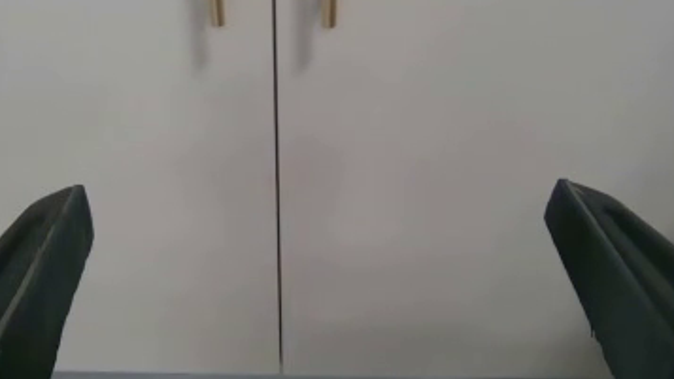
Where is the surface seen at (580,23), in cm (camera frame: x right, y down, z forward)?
(18.9, -12.8, 50.5)

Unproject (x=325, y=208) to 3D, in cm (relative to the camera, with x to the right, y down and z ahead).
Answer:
(-1.0, 1.8, 60.2)

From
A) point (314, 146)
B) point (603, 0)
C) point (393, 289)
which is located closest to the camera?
point (603, 0)

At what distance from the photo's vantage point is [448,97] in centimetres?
53.7

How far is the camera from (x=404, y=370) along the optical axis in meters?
0.759

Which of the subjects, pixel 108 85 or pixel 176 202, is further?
pixel 176 202

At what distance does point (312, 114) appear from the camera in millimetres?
540

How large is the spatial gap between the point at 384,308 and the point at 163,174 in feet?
0.948

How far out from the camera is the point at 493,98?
541mm

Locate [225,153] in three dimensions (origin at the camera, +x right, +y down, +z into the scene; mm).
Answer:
(-100, -33, 558)

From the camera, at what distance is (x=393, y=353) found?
2.432ft

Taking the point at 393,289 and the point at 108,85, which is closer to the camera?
the point at 108,85

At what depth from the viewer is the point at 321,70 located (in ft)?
1.693

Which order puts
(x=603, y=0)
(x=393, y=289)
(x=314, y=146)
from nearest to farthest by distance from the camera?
(x=603, y=0) < (x=314, y=146) < (x=393, y=289)

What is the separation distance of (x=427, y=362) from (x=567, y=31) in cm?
42.2

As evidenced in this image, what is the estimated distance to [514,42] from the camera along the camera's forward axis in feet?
1.677

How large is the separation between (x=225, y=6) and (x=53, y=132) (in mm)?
197

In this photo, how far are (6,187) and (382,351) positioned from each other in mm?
454

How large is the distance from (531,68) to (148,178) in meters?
0.348

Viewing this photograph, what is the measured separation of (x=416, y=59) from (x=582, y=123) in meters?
0.163

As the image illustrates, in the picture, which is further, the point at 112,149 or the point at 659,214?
the point at 659,214

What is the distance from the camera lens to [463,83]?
20.88 inches

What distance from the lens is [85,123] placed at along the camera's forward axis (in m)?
0.531
